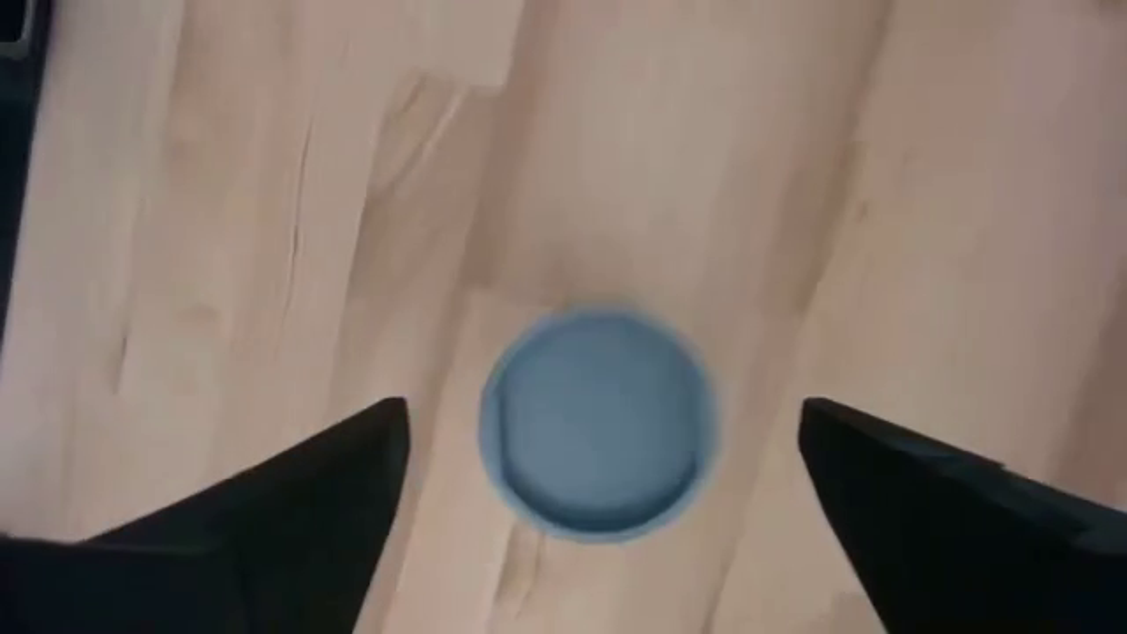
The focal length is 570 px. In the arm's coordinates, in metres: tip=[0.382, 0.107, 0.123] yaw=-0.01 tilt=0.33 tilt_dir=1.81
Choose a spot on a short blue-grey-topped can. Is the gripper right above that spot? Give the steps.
Short blue-grey-topped can: pixel (596, 439)
Spot straight below the gripper: (610, 381)
Offset right in the image: about -0.004 m
Offset up in the image: about -0.016 m
Image right, in the arm's axes = (cos(yaw), sin(yaw)) = (cos(-0.01), sin(-0.01)) = (1.000, -0.010)
Image up, in the arm's axes = (-sin(yaw), cos(yaw)) = (0.010, 1.000)
Move = offset right * image right + offset up * image up = -0.004 * (1.000, -0.010) + (-0.016) * (0.010, 1.000) = (-0.004, -0.016) m
Target = tip + move = (0.382, 0.107) + (-0.004, -0.016) = (0.378, 0.091) m
Distance to move = sqrt((-0.004)^2 + (-0.016)^2) = 0.016 m
Lined up (within 0.02 m)? 0.016 < 0.02, so yes
